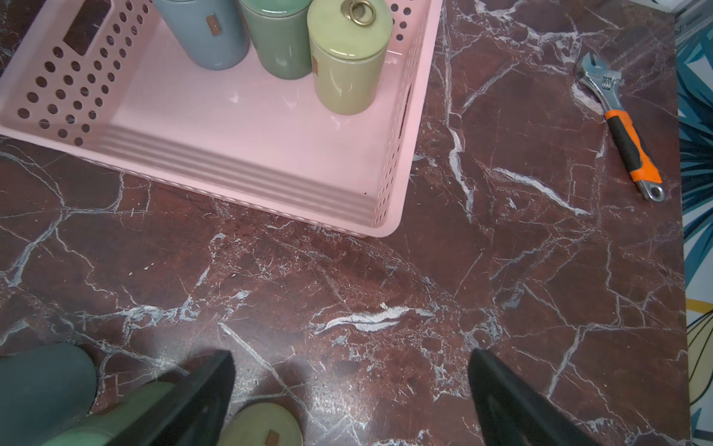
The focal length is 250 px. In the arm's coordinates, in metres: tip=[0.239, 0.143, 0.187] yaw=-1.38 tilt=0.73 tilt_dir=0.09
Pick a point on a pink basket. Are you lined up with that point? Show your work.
Pink basket: pixel (236, 135)
Going straight down, the gripper lands at: (336, 317)
Error right in the image ≈ -0.121 m
Error up in the image ≈ 0.188 m
Image right, in the arm's axes = (cos(yaw), sin(yaw)) = (cos(-1.38), sin(-1.38)) = (0.190, -0.982)
Image up, in the arm's axes = (-sin(yaw), cos(yaw)) = (0.982, 0.190)
Move = error right * image right + error up * image up = -0.121 * (0.190, -0.982) + 0.188 * (0.982, 0.190) = (0.162, 0.155) m
Goal = tip + move = (0.239, 0.143) + (0.162, 0.155) = (0.401, 0.298) m
Distance to move = sqrt(0.162^2 + 0.155^2) = 0.224 m
Lined up (within 0.02 m)? 0.224 >= 0.02, so no
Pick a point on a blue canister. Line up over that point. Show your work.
Blue canister: pixel (206, 25)
Going straight down, the gripper lands at: (336, 317)
Error right in the image ≈ -0.139 m
Error up in the image ≈ 0.266 m
Image right, in the arm's axes = (cos(yaw), sin(yaw)) = (cos(-1.38), sin(-1.38)) = (0.190, -0.982)
Image up, in the arm's axes = (-sin(yaw), cos(yaw)) = (0.982, 0.190)
Move = error right * image right + error up * image up = -0.139 * (0.190, -0.982) + 0.266 * (0.982, 0.190) = (0.235, 0.187) m
Goal = tip + move = (0.239, 0.143) + (0.235, 0.187) = (0.474, 0.330) m
Distance to move = sqrt(0.235^2 + 0.187^2) = 0.300 m
Already lined up (within 0.02 m)? 0.300 >= 0.02, so no
